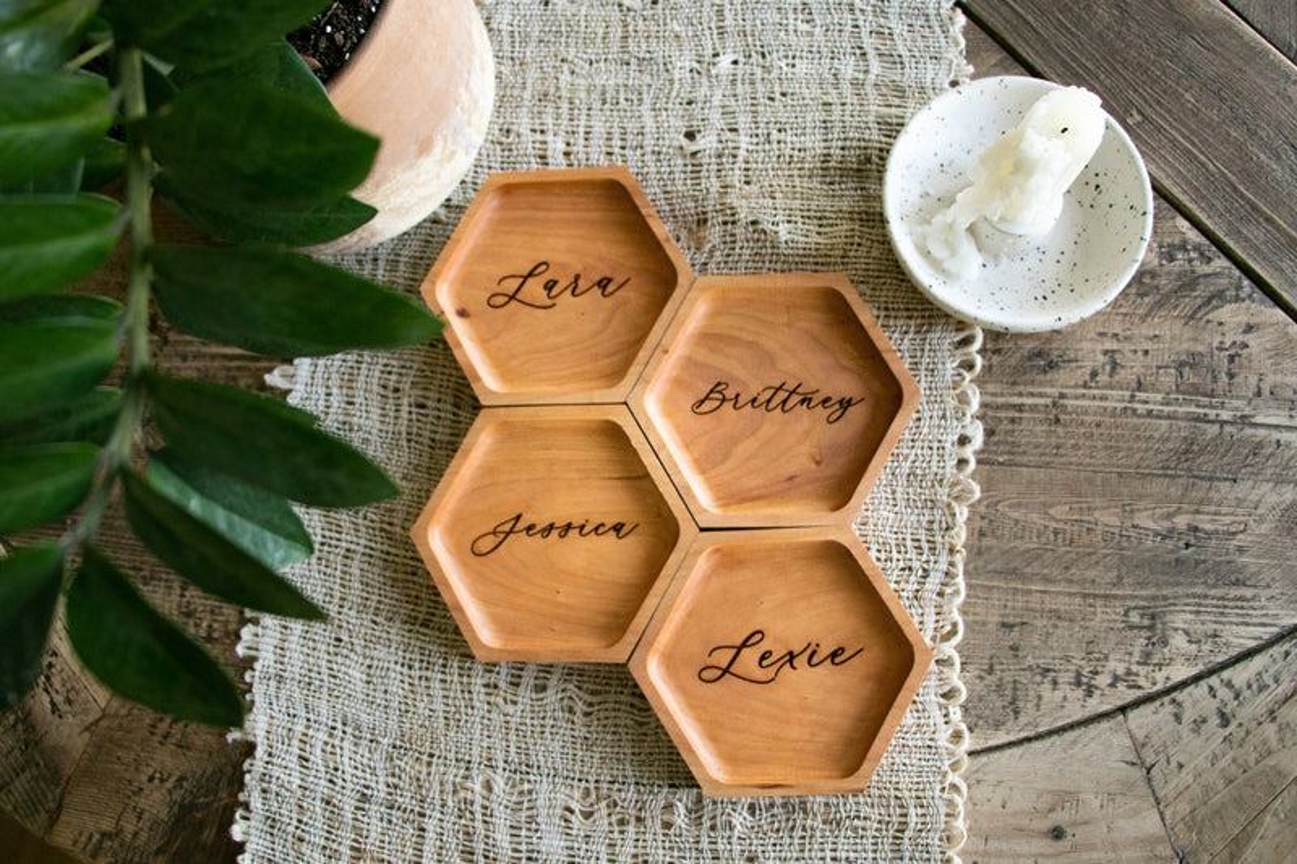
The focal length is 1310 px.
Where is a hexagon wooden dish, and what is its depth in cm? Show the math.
Pixel: (780, 663)
Endpoints: (663, 598), (897, 725)
Size in the image = sqrt((897 - 663)^2 + (725 - 598)^2) = 266 px
Actual size ≈ 10.0 cm
Depth = focal length * actual size / size in the image = 1310 * 10.0 / 266 = 49.2 cm
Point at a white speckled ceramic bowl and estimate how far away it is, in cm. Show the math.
Pixel: (1023, 261)
Endpoints: (897, 141), (1127, 281)
Size in the image = sqrt((1127 - 897)^2 + (281 - 141)^2) = 269 px
Actual size ≈ 10.3 cm
Depth = focal length * actual size / size in the image = 1310 * 10.3 / 269 = 50.2 cm
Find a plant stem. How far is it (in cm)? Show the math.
Pixel: (133, 307)
Endpoints: (89, 540), (138, 49)
Size in the image = sqrt((138 - 89)^2 + (540 - 49)^2) = 493 px
Actual size ≈ 12.6 cm
Depth = focal length * actual size / size in the image = 1310 * 12.6 / 493 = 33.5 cm
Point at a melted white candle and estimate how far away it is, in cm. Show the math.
Pixel: (1020, 179)
Endpoints: (939, 263), (1098, 98)
Size in the image = sqrt((1098 - 939)^2 + (263 - 98)^2) = 229 px
Actual size ≈ 8.3 cm
Depth = focal length * actual size / size in the image = 1310 * 8.3 / 229 = 47.5 cm
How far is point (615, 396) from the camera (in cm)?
49.4
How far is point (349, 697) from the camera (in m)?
0.514
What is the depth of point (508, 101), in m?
0.544
